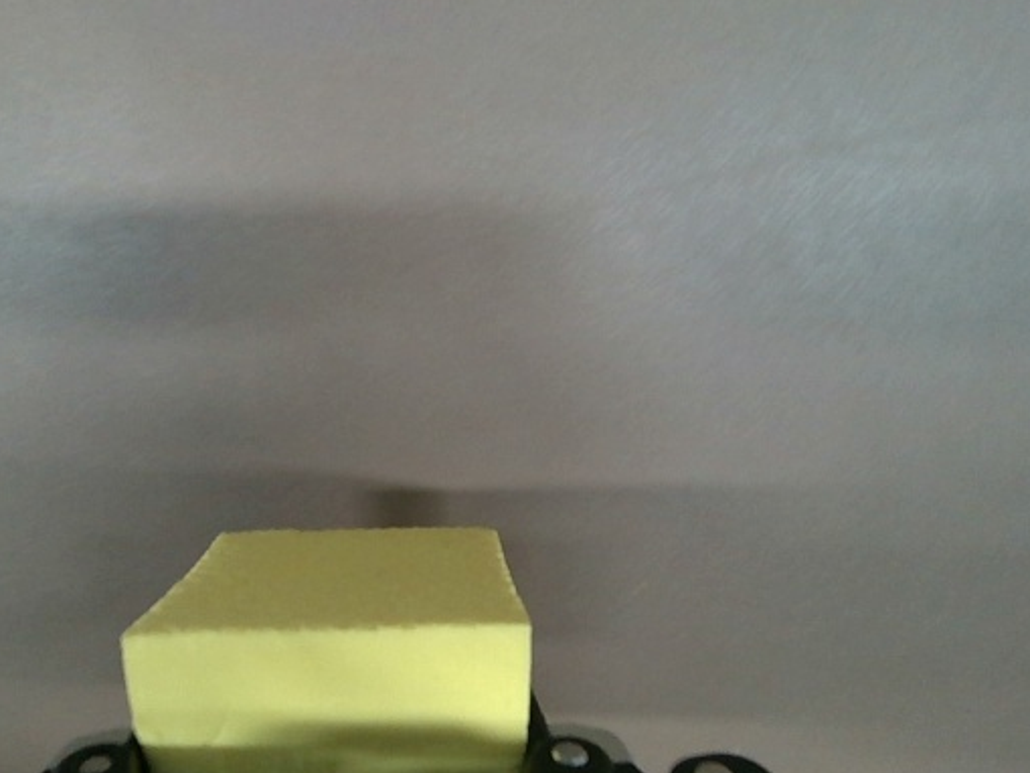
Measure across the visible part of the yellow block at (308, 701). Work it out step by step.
True span ≈ 5.6 cm
Edges: (130, 701), (527, 701)
Apparent span = 527 − 130 = 397 px
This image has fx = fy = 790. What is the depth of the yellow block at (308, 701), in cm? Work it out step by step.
Depth = focal length × true span / apparent span = 790 × 5.6 / 397 = 11.1 cm
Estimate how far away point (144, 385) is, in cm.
21.0
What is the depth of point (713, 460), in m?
0.198
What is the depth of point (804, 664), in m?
0.206
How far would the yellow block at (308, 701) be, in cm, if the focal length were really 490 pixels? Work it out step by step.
Depth = focal length × true span / apparent span = 490 × 5.6 / 397 = 6.9 cm
